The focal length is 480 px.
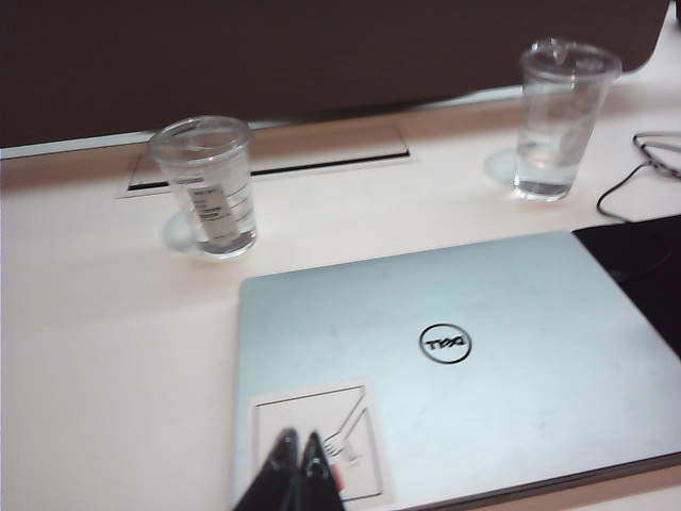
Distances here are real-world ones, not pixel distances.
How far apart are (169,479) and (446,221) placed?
0.364 m

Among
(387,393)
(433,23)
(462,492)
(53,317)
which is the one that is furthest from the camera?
(433,23)

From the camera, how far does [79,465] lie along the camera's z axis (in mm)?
338

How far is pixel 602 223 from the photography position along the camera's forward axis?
1.699 feet

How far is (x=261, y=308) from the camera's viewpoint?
420 mm

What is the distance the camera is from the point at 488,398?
1.112 ft

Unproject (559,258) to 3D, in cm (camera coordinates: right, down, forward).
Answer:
(19.4, 0.1, 44.8)

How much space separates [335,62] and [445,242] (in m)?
0.329

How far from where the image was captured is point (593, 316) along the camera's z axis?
0.392 meters

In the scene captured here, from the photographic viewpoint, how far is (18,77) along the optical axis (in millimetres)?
629

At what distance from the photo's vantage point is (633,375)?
0.348 m

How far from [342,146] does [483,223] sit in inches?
10.00

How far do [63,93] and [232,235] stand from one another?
0.366m

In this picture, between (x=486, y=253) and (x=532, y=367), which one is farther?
(x=486, y=253)

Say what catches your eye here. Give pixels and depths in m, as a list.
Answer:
- taller logo cup (558, 118): 0.487 m
- bench (96, 351): 0.420 m
- labelled short cup (205, 186): 0.446 m
- closed Dell laptop (459, 361): 0.364 m

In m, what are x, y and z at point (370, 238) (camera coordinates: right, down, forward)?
(0.023, -0.019, 0.522)

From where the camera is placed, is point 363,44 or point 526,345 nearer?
point 526,345

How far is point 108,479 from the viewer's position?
32.9cm
